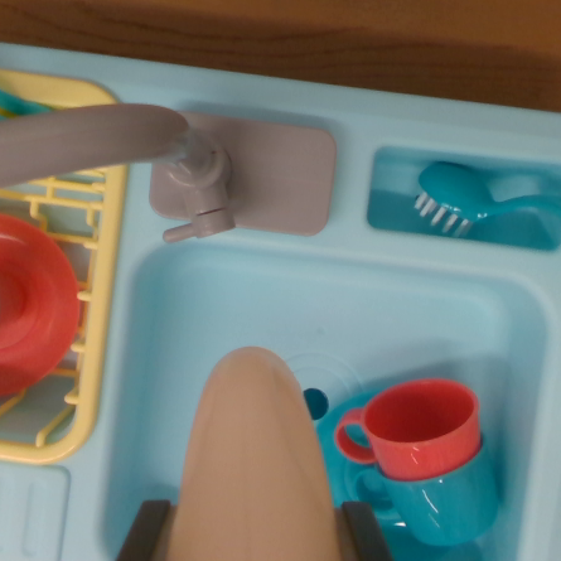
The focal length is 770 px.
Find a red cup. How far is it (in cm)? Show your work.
Pixel: (424, 425)
Edges: (335, 429), (479, 429)
Span in the image = 479 - 335 = 144 px
True span: about 7.7 cm
Distance = focal length * true span / span in the image = 770 * 7.7 / 144 = 41.2 cm
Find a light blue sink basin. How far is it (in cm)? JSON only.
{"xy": [228, 309], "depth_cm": 43.2}
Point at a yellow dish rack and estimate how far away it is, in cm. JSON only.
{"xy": [90, 372], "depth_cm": 36.9}
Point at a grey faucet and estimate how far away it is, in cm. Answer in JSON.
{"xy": [193, 180], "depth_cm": 31.0}
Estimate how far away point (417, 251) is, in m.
0.367
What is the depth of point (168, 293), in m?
0.427
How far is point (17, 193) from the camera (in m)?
0.407
